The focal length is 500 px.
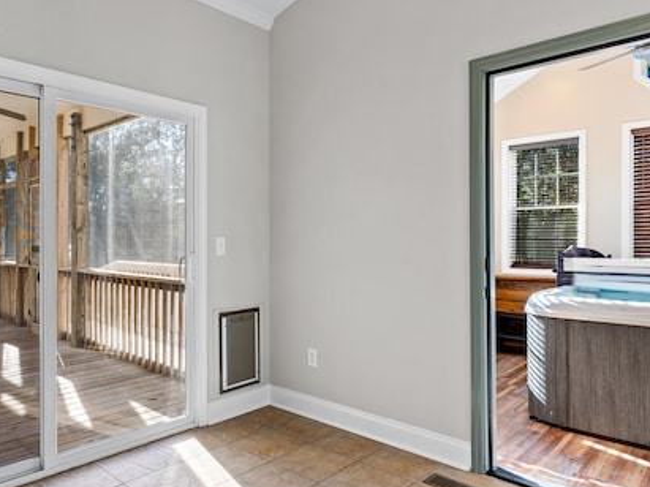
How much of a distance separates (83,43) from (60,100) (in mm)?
353

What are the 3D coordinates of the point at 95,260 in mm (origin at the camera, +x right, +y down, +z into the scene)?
(-1369, 99, 2856)

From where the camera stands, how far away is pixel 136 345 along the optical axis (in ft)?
10.2

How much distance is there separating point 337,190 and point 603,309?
1.85 m

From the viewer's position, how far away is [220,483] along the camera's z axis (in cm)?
263

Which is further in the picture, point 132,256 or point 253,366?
point 253,366

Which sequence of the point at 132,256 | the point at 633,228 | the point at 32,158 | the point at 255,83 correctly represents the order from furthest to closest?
the point at 633,228, the point at 255,83, the point at 132,256, the point at 32,158

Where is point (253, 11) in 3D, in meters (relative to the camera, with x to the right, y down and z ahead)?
(-0.54, -1.73, 3.67)

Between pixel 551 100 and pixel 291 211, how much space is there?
3.59 metres

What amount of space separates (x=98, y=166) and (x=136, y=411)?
1555mm

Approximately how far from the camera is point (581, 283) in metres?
5.06

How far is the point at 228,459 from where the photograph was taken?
2.92 m

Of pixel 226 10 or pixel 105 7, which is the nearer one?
pixel 105 7

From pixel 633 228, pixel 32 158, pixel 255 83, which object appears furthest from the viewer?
pixel 633 228

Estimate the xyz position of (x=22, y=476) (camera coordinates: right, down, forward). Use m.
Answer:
(-1.60, 1.23, 2.51)

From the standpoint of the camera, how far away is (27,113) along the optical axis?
2.57 meters

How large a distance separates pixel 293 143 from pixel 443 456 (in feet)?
7.54

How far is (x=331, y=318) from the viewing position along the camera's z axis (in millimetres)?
3549

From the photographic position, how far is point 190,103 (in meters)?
3.31

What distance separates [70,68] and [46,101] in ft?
0.78

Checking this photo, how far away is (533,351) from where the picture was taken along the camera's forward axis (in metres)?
3.83

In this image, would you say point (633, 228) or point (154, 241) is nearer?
point (154, 241)

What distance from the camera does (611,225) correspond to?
5.40 meters
